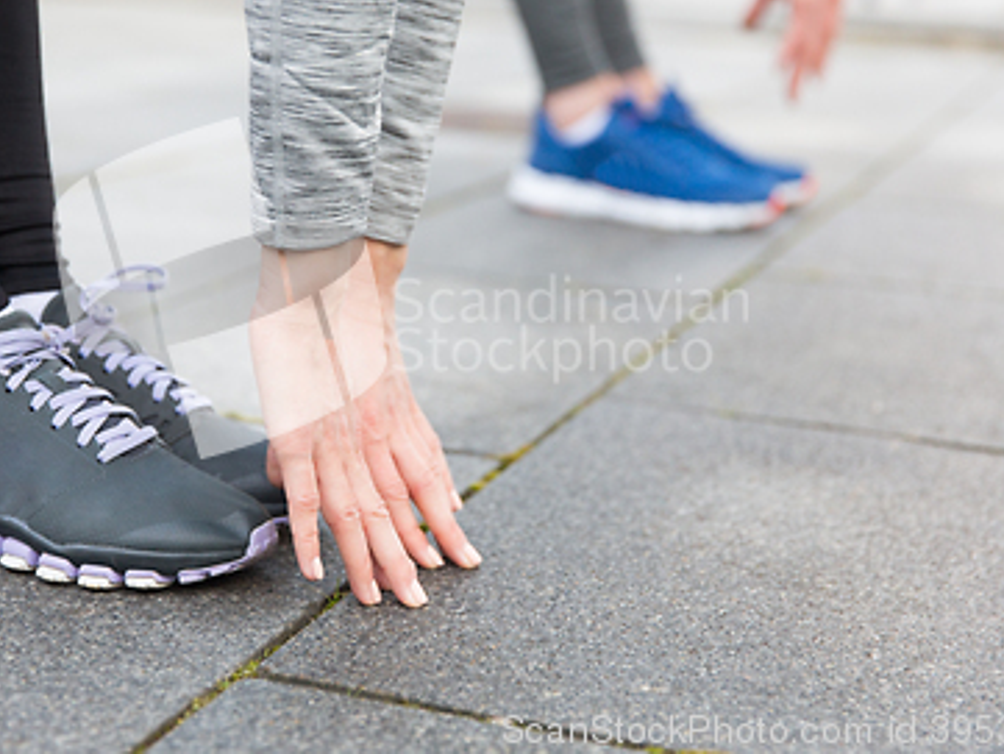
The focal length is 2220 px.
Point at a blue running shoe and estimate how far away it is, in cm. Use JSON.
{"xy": [643, 179], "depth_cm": 207.9}
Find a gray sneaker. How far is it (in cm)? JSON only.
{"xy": [31, 474], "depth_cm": 120.0}
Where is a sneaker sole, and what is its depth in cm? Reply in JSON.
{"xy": [12, 546], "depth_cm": 119.8}
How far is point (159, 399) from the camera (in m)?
1.262
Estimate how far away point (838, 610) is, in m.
1.190
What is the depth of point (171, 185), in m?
2.123
